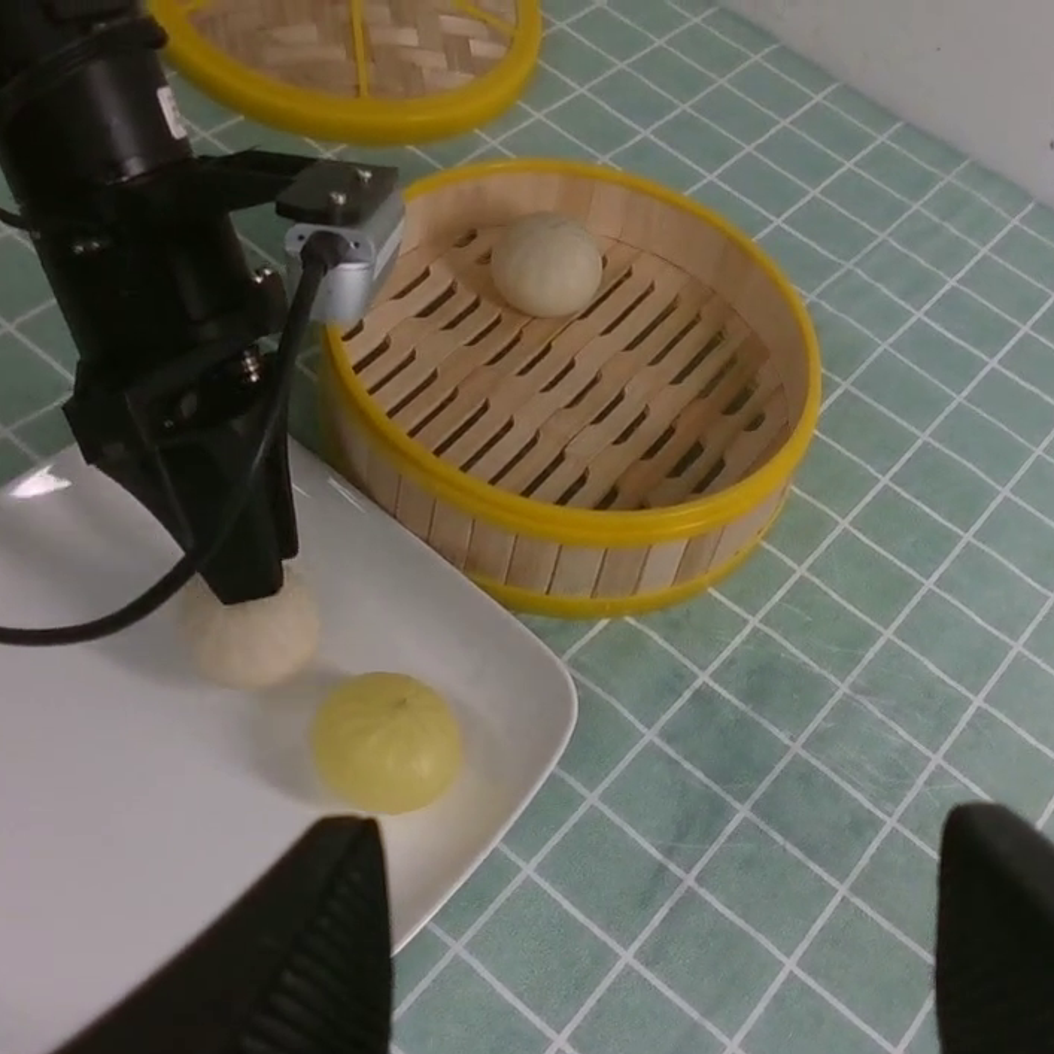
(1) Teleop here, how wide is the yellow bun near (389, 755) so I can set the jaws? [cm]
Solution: 5.5
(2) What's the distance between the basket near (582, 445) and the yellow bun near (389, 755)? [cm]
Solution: 18.9
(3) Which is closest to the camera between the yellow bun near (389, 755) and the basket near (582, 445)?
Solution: yellow bun
